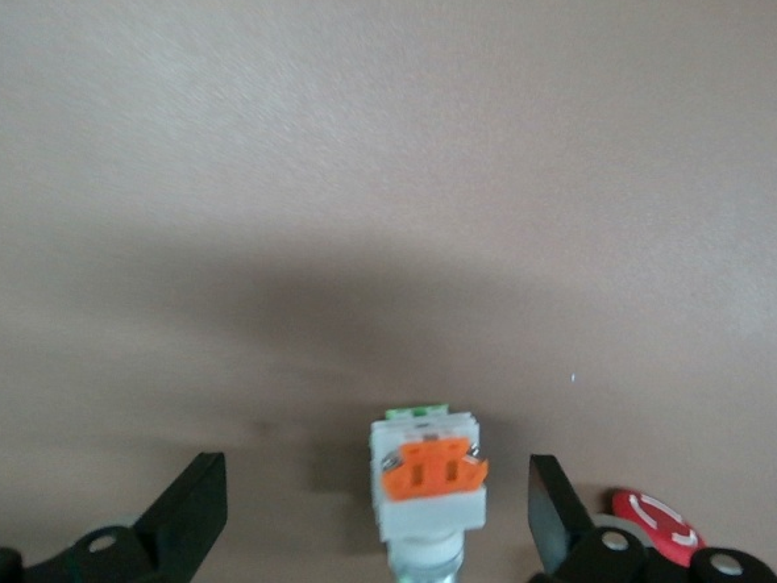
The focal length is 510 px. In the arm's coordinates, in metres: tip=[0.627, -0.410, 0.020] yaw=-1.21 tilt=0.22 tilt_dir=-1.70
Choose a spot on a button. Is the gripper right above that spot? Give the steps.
Button: at (431, 484)
Going straight down, the gripper lands at: (374, 447)
Error right in the image ≈ 0.018 m
Error up in the image ≈ -0.012 m
Image right, in the arm's axes = (cos(yaw), sin(yaw)) = (cos(-1.21), sin(-1.21)) = (0.353, -0.936)
Image up, in the arm's axes = (-sin(yaw), cos(yaw)) = (0.936, 0.353)
Move = error right * image right + error up * image up = 0.018 * (0.353, -0.936) + (-0.012) * (0.936, 0.353) = (-0.005, -0.021) m
Target = tip + move = (0.627, -0.410) + (-0.005, -0.021) = (0.622, -0.431) m
Distance to move = sqrt((-0.005)^2 + (-0.021)^2) = 0.022 m
Lined up (within 0.02 m)? 0.022 >= 0.02, so no
